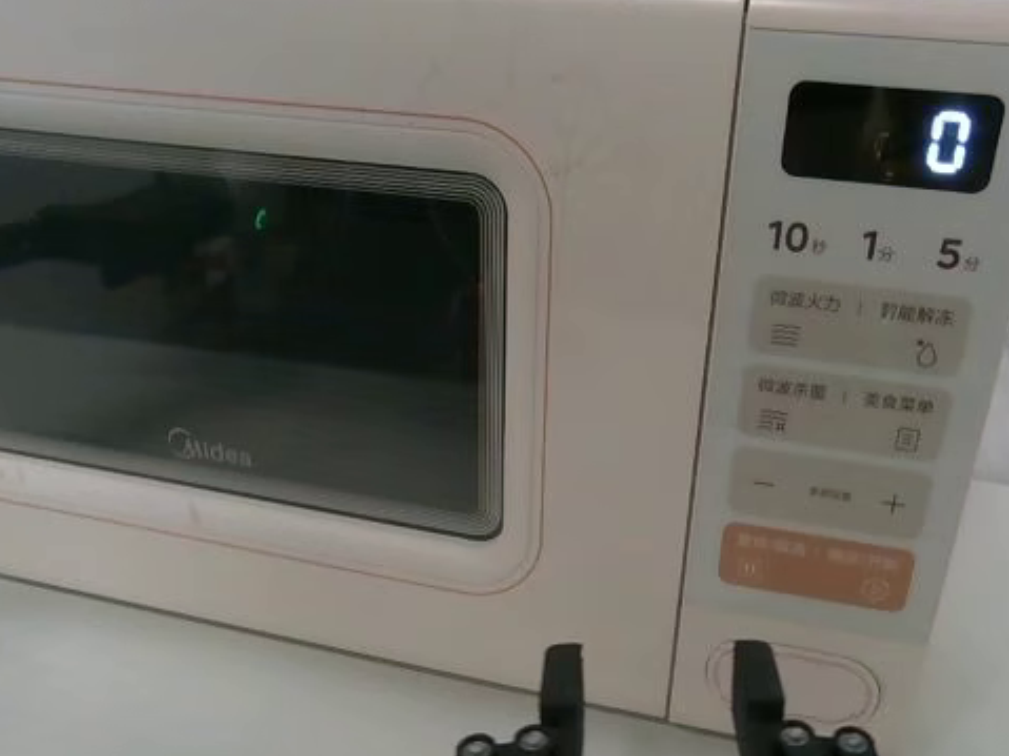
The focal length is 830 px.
Operator: Of the button and the control panel, which is a longer way from the camera?
Robot: the button
Operator: Estimate the physical length of the orange key from the picture.
Robot: about 5.9 cm
Operator: Where along the depth axis is the orange key, counting from the camera?
Robot: about 26.3 cm
Operator: The orange key at (816, 569) to the button at (803, 687), how far?
Robot: about 4.7 cm
